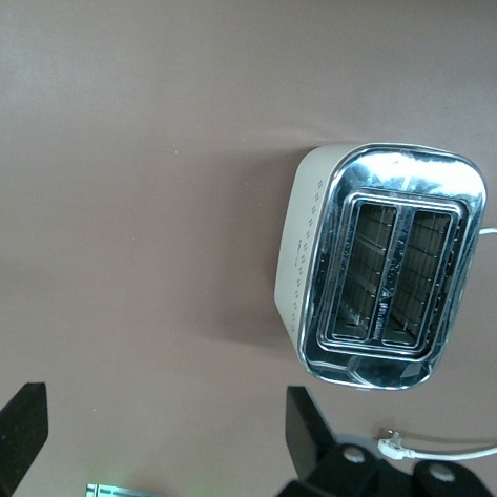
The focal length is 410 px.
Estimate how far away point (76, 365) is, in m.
0.632
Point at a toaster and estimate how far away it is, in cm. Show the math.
Pixel: (381, 226)
Opposite edges: (348, 384), (399, 144)
Apparent span = √((399 - 348)² + (384 - 144)²) = 245 px
Physical span ≈ 24.8 cm
Distance = focal length · physical span / apparent span = 410 · 24.8 / 245 = 41.5 cm
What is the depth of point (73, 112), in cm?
54.5
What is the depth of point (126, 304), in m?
0.607
